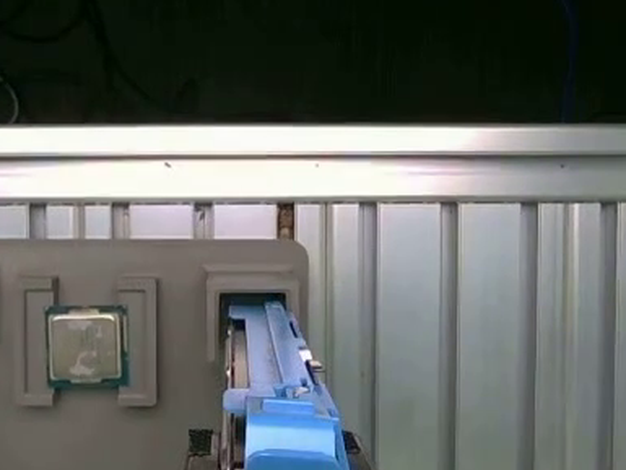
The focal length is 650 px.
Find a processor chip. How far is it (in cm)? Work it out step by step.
Pixel: (86, 343)
Edge pixels: (47, 347), (126, 347)
Apparent size = 126 - 47 = 79 px
Real size: about 3.6 cm
Depth = focal length * real size / apparent size = 650 * 3.6 / 79 = 29.6 cm
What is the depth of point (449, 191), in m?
0.31
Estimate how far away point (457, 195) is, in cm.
31.3
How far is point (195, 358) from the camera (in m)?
0.30
